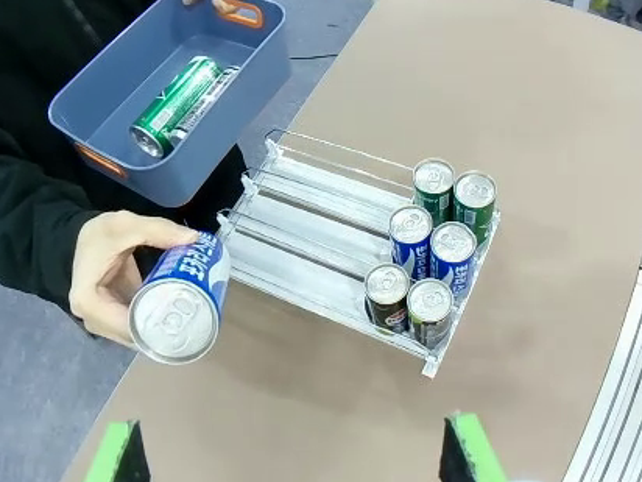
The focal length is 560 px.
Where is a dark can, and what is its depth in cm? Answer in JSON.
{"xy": [388, 281], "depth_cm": 63.2}
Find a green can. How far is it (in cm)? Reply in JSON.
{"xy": [153, 128], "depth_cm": 60.5}
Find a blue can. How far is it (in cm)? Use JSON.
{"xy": [170, 328], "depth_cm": 36.7}
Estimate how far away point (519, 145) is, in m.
0.815
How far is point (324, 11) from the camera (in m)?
2.348
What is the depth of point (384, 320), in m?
0.670
